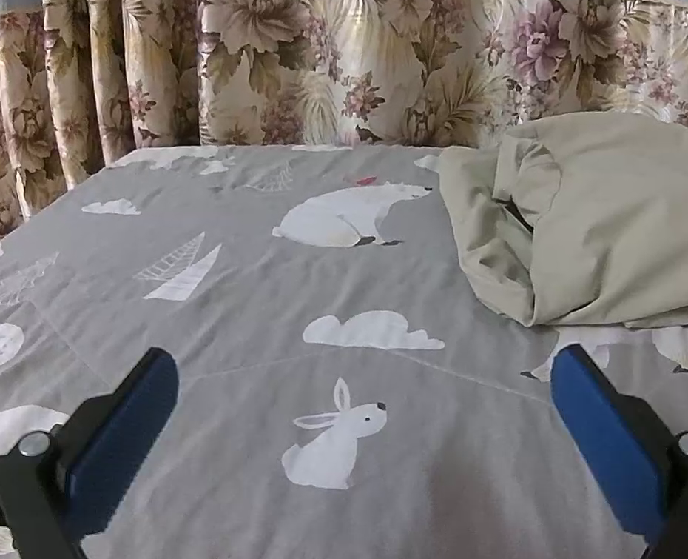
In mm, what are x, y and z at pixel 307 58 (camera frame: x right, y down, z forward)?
(-57, -329, 625)

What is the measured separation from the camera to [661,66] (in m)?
0.523

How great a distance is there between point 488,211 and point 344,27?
0.343 meters

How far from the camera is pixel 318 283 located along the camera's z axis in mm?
309

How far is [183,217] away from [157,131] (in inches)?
11.96

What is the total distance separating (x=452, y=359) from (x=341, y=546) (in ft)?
0.399

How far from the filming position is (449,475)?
18.1cm

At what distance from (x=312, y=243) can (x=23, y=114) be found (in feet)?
2.042

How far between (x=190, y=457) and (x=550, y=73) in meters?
0.627

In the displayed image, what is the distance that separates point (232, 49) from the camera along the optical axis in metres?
0.564

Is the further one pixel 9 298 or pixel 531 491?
pixel 9 298

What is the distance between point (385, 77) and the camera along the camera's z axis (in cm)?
53.9

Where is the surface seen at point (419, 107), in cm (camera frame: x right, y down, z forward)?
(10.8, -24.2, 60.9)

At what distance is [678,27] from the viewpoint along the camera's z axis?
47.1 cm

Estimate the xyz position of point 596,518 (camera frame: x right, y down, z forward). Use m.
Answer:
(0.102, 0.104, 0.150)

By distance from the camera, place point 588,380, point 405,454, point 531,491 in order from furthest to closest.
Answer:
point 405,454 → point 531,491 → point 588,380

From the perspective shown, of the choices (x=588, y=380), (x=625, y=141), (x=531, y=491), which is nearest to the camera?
(x=588, y=380)

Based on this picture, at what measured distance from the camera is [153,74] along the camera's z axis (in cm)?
57.9

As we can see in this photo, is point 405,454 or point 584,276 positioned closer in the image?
point 405,454

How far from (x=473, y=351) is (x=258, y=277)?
0.155 m

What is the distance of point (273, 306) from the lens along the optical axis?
289 mm

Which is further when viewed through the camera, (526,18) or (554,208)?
(526,18)

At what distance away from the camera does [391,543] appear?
6.12 inches
